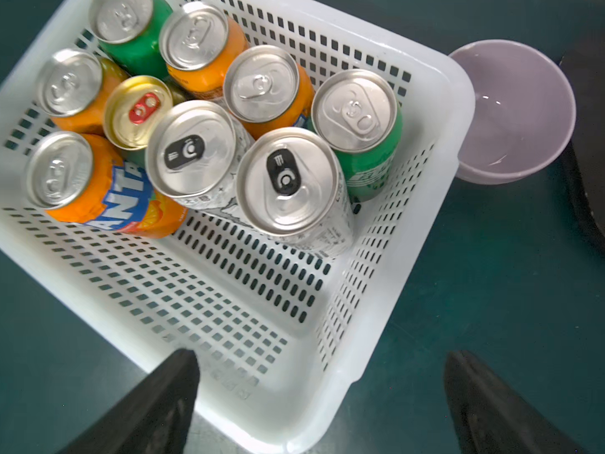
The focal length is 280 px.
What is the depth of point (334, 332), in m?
0.197
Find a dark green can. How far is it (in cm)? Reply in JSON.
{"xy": [128, 15], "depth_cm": 22.4}
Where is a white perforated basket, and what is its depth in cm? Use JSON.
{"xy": [280, 316], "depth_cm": 27.1}
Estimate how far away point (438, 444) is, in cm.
23.9
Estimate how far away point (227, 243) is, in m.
0.303
